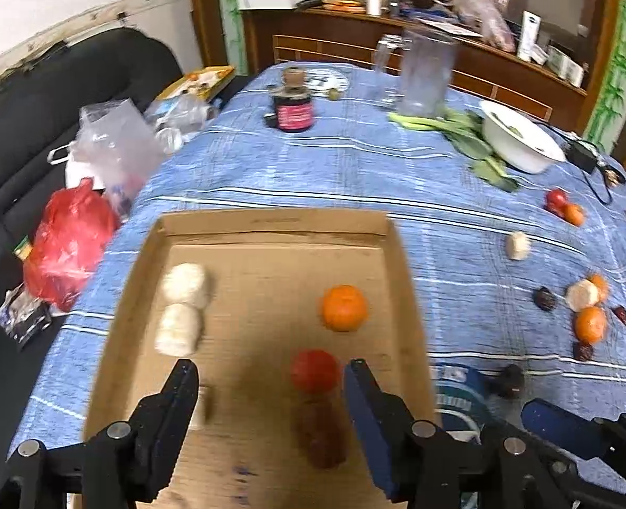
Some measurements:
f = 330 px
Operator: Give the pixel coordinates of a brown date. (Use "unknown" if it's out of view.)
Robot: (321, 434)
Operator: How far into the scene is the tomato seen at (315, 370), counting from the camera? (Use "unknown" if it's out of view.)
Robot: Looking through the camera, the tomato seen at (315, 370) is about 7.4 inches away.
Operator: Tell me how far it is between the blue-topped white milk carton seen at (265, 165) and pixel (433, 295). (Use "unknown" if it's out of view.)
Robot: unknown
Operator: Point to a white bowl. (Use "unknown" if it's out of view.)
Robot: (518, 144)
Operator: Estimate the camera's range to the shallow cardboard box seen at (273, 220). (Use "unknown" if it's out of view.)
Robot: The depth of the shallow cardboard box seen at (273, 220) is 10.6 inches.
